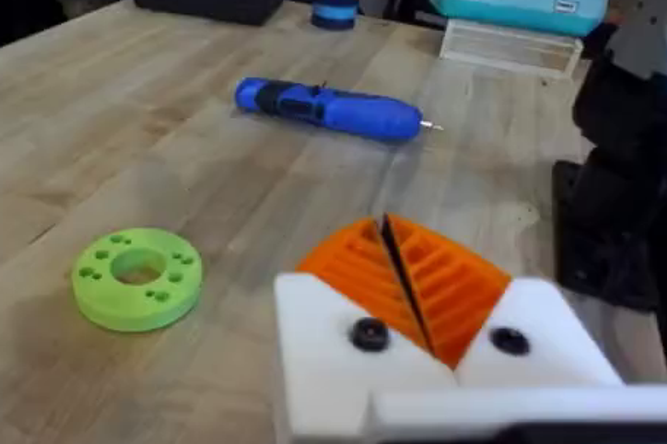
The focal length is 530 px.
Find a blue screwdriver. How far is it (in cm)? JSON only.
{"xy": [326, 111], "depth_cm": 57.2}
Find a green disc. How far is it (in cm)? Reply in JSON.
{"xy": [139, 278], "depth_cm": 38.3}
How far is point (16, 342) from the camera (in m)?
0.337
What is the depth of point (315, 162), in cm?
53.5
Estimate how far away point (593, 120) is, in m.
0.403
